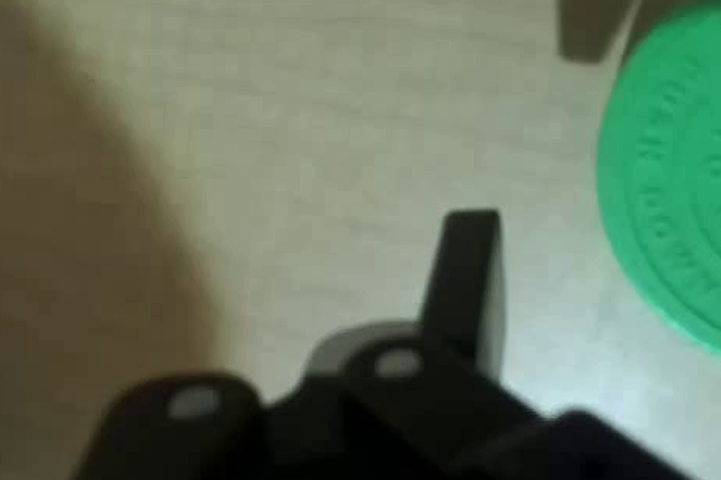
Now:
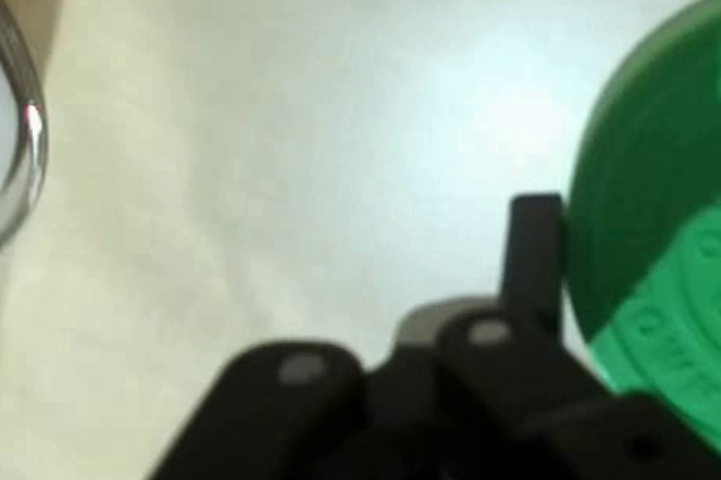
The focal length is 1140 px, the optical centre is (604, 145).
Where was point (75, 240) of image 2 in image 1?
out of view
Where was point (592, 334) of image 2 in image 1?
moved
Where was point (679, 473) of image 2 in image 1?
on the gripper
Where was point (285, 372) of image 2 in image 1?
on the gripper
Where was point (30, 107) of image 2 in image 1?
out of view
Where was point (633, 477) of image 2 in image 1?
on the gripper
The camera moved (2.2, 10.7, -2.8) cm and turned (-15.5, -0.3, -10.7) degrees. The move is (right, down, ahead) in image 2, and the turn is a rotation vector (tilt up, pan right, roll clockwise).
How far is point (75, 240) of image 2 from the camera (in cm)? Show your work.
Same point in image 1: out of view, so can't triangulate
Depth by eye ≈ 35.7 cm
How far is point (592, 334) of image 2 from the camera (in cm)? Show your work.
Same point in image 1: it moved, so can't triangulate
Depth by eye ≈ 15.6 cm
